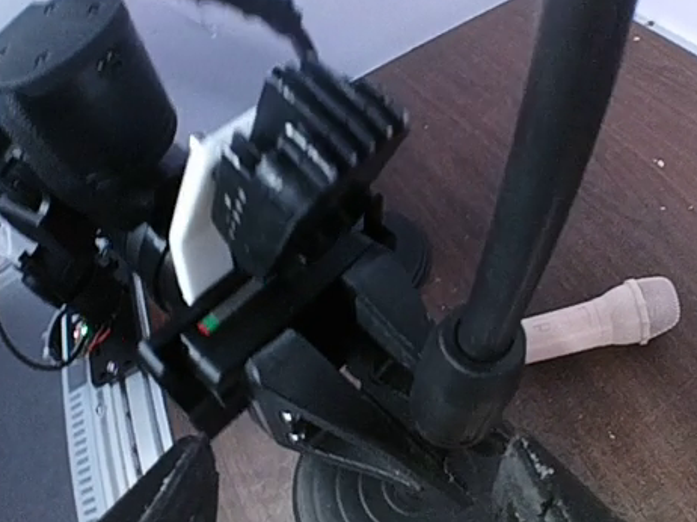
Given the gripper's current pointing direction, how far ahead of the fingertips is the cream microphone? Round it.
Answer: I'd say 19cm.
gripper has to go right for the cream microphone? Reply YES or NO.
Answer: YES
